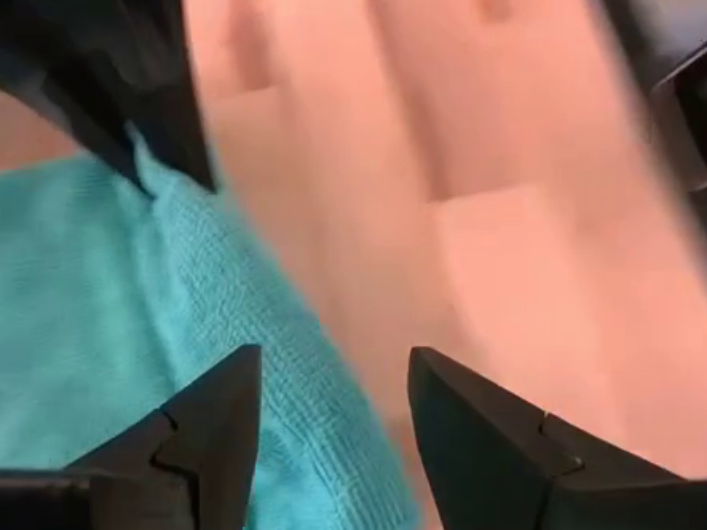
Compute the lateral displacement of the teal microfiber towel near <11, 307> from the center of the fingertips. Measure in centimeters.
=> Left by 10 cm
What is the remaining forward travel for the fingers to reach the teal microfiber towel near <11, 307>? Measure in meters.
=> About 0.05 m
